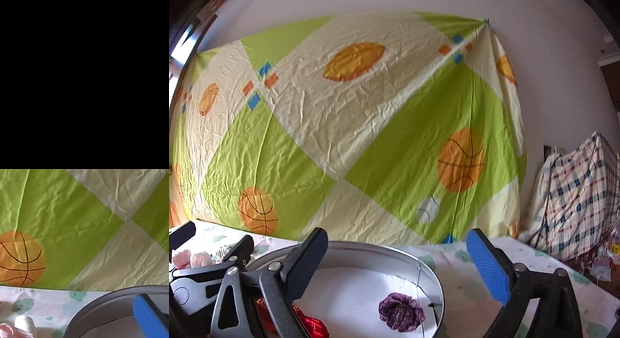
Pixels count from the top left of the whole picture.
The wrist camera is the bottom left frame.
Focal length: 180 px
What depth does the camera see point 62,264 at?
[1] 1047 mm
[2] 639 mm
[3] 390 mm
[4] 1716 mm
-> 3
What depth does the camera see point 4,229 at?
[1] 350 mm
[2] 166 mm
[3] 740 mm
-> 1
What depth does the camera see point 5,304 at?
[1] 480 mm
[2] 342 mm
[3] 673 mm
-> 2
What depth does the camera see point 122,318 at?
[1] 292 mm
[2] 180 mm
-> 1
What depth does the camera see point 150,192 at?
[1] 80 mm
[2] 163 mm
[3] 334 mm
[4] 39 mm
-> 3
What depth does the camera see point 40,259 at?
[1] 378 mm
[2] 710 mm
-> 1
